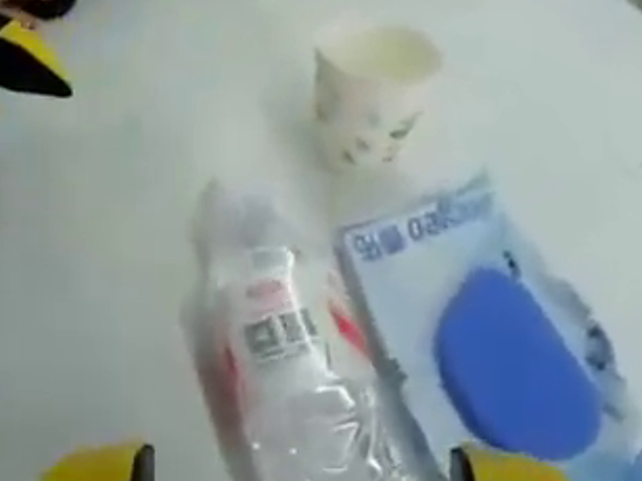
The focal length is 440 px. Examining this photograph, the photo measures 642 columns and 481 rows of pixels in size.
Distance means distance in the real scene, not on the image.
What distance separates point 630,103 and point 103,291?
53.9cm

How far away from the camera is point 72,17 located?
36.3cm

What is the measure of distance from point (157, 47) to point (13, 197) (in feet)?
0.595

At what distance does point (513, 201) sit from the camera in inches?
10.97

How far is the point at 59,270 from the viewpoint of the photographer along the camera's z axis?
21.1 cm

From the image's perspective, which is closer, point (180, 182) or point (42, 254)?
point (42, 254)

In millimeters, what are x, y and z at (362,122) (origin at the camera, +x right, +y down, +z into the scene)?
(22, -63, 230)

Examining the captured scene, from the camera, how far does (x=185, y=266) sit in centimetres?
22.3

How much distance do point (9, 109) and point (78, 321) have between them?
0.210 metres

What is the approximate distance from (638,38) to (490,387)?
73.1 cm

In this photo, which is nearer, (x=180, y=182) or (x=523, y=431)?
(x=523, y=431)

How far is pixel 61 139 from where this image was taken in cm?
26.6

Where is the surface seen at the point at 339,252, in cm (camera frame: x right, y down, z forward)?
(1.0, 0.6, 24.0)

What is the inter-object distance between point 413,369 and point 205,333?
0.099 m

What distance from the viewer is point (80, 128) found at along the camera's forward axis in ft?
0.895

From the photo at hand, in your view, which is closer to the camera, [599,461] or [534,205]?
[599,461]

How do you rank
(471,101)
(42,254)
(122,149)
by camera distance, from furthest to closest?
(471,101) → (122,149) → (42,254)

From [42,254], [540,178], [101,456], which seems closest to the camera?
[101,456]

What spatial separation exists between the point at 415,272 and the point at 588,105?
1.008 feet

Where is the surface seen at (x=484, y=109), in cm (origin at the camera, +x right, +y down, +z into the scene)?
(13.3, -10.7, 33.5)

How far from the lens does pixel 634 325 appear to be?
0.772 feet

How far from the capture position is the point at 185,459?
0.555 feet

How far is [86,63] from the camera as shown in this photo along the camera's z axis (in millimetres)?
317
